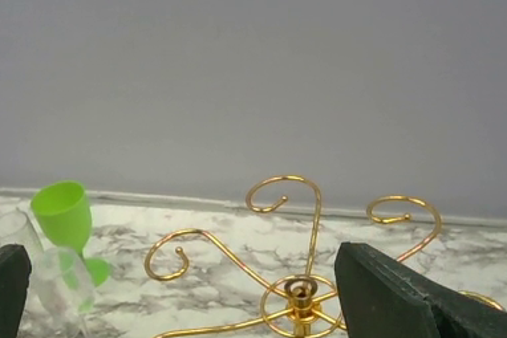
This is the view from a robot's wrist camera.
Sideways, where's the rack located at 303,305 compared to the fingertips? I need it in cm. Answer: Approximately 7.4 cm right.
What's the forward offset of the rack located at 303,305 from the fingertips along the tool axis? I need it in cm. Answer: Close to 8.0 cm.
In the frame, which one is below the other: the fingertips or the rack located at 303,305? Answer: The rack located at 303,305 appears below the fingertips in the frame.
